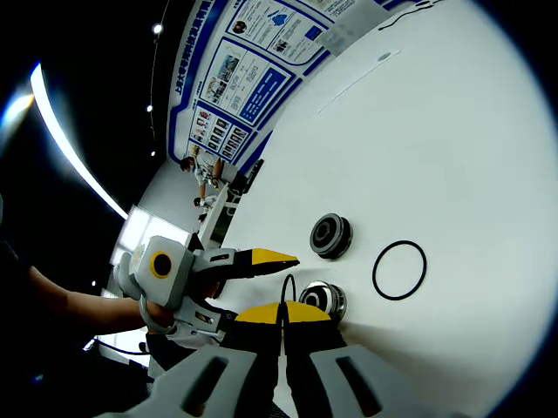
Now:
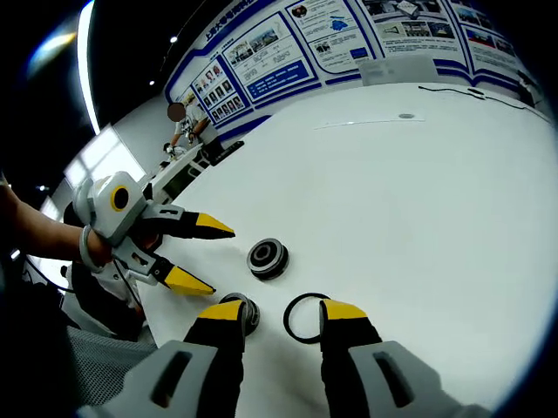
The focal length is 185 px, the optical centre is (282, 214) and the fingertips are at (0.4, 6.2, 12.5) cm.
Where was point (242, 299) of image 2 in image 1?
[322, 285]
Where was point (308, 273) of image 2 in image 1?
[376, 229]
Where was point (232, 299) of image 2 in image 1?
[311, 289]
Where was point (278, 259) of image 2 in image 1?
[340, 229]
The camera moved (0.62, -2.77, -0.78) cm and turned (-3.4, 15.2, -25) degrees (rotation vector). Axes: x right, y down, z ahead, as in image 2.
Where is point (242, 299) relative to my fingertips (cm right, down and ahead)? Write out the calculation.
Same point in image 1: (322, 285)
Lens distortion: too large to triangulate
Depth ≈ 15.3 cm
Right of the camera ≈ -3.6 cm
Down from the camera ≈ 7.7 cm
Offset = (right, down, depth) - fingertips = (-3.6, 7.7, 15.3) - (0.4, 6.2, 12.5) = (-4.0, 1.5, 2.8) cm
Between the fingers? no
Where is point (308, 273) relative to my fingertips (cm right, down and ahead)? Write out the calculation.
Same point in image 1: (376, 229)
Lens distortion: small
Without the rotation = (376, 229) rotated by (3.4, -15.2, 25) degrees = (310, 242)
Parallax in y = 242 - 273 = -31 px
Pixels from centre = 242 - 214 = 28 px
Depth = (focal length · move down - pixels from centre · move ahead) / parallax = (185 · (-2.77) - 28 · (-0.78)) / (-31) = (-512.45 - (-21.84)) / (-31) = -490.61 / (-31) = 15.8 cm
Right of the camera ≈ 2.3 cm
Down from the camera ≈ 5.3 cm
Offset = (right, down, depth) - fingertips = (2.3, 5.3, 15.8) - (0.4, 6.2, 12.5) = (1.9, -0.9, 3.3) cm
Between the fingers? no
